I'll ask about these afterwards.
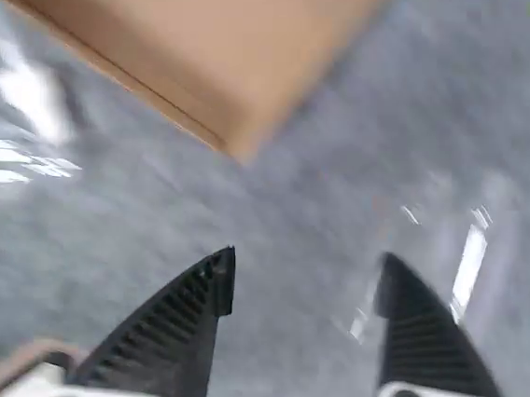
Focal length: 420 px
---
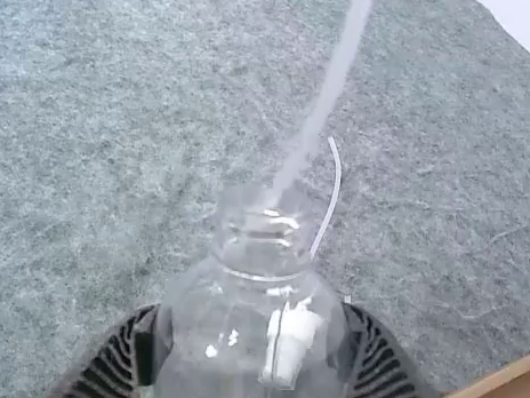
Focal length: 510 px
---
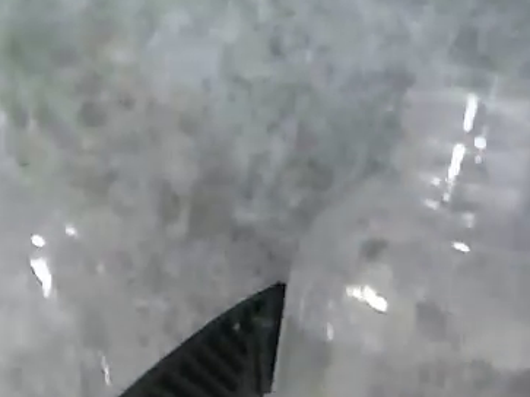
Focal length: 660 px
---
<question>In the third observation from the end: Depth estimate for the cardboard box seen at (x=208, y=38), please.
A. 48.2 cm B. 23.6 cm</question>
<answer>B.</answer>
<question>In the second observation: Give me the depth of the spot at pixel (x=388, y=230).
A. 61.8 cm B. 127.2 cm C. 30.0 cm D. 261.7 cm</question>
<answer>C.</answer>
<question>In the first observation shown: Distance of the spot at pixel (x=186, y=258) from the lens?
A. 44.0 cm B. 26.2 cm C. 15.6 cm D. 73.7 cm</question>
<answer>B.</answer>
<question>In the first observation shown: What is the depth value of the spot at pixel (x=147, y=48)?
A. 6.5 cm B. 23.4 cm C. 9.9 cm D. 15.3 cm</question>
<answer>B.</answer>
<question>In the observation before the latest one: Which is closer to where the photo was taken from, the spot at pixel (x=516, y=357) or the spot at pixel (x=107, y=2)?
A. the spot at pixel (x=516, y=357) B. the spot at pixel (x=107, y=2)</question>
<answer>A.</answer>
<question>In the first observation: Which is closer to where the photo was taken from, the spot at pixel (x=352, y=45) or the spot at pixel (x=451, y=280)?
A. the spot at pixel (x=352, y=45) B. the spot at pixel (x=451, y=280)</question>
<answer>A.</answer>
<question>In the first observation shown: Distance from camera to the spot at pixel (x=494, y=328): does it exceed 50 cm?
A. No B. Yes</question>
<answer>A.</answer>
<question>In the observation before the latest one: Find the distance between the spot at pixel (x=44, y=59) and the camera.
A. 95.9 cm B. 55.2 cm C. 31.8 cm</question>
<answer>C.</answer>
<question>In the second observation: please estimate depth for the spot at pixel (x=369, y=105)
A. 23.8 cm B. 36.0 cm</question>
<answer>B.</answer>
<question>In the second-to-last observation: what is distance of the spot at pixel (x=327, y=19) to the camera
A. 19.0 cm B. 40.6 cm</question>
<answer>B.</answer>
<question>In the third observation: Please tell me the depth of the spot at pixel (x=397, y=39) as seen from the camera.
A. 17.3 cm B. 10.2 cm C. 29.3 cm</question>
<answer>B.</answer>
